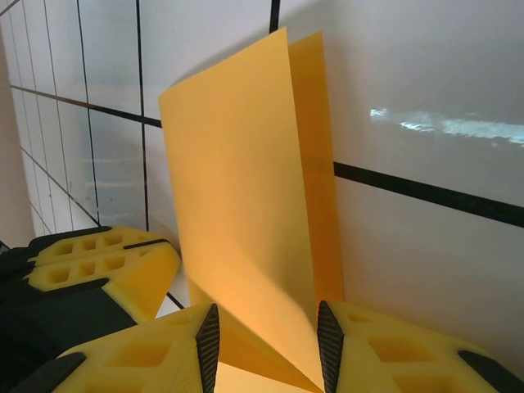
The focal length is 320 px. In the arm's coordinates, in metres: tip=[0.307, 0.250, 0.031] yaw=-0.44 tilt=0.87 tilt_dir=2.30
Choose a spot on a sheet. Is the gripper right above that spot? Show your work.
Sheet: at (246, 188)
Where the gripper would land: (303, 301)
Error right in the image ≈ -0.026 m
Error up in the image ≈ 0.034 m
Image right, in the arm's axes = (cos(yaw), sin(yaw)) = (cos(-0.44), sin(-0.44)) = (0.905, -0.426)
Image up, in the arm's axes = (-sin(yaw), cos(yaw)) = (0.426, 0.905)
Move = error right × image right + error up × image up = -0.026 × (0.905, -0.426) + 0.034 × (0.426, 0.905) = (-0.009, 0.042) m
Target = tip + move = (0.307, 0.250) + (-0.009, 0.042) = (0.298, 0.292) m
Length of the move = √((-0.009)² + 0.042²) = 0.043 m
Lined up (within 0.02 m)? 0.043 ≥ 0.02, so no
